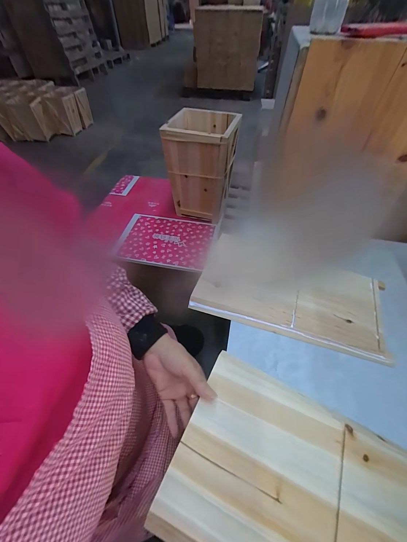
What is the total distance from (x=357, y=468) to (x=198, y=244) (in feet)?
2.63

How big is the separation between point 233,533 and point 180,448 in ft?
0.33

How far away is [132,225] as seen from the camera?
106.8 centimetres

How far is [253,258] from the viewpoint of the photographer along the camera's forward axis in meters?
0.86

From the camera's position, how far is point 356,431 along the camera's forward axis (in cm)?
32.4

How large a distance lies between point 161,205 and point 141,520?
107.8 cm

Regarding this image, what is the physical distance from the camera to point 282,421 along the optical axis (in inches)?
12.96

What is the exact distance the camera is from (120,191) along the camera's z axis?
1.26m

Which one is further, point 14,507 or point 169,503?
point 169,503

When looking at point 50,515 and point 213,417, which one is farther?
point 213,417

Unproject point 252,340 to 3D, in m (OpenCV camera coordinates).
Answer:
(0.091, 0.129, 0.428)

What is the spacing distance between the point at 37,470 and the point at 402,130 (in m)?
0.69

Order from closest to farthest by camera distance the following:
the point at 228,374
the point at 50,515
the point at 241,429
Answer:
the point at 50,515
the point at 241,429
the point at 228,374

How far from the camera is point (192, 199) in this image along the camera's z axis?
1007 millimetres

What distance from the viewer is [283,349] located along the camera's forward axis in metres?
0.41

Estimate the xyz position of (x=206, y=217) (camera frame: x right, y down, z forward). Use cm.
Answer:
(1.6, -24.5, 105.2)

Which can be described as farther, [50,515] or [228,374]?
[228,374]

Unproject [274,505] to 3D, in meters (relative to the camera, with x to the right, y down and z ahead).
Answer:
(0.085, 0.282, 0.276)

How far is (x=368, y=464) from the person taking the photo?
0.986ft

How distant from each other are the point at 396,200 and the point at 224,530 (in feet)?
2.19

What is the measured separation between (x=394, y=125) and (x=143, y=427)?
28.55 inches

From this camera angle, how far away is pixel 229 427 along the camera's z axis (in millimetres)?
323

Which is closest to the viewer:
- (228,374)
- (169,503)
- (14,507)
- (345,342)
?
(14,507)
